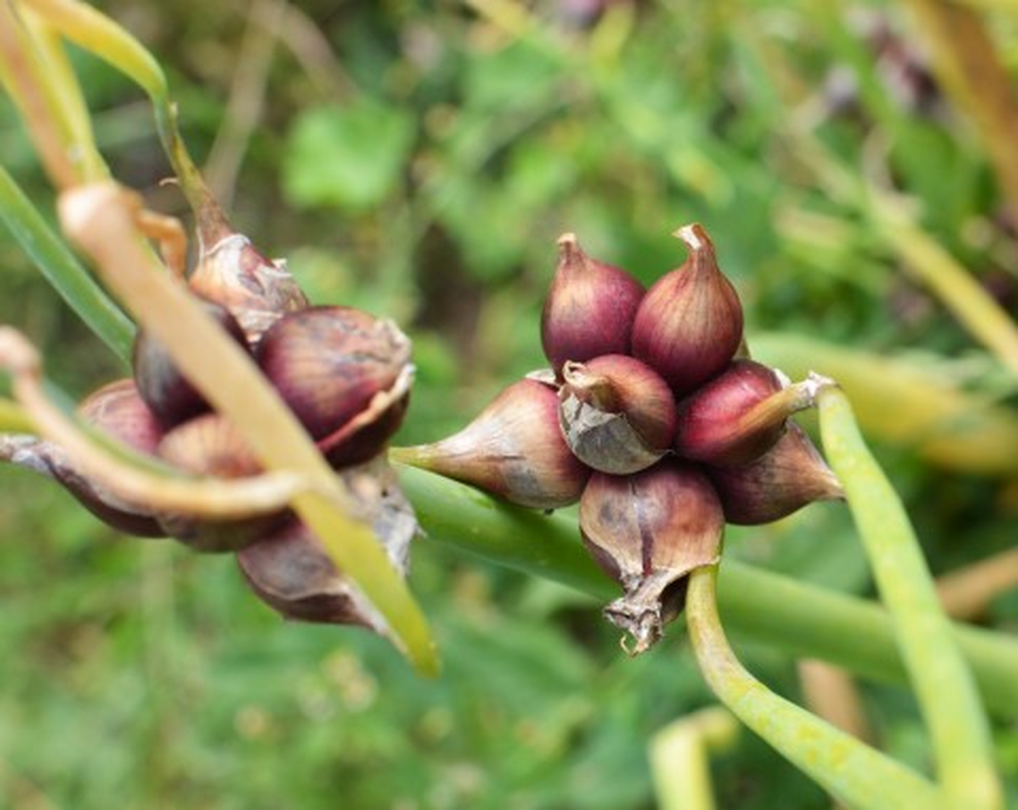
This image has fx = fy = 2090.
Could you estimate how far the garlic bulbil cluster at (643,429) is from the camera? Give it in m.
0.232 m

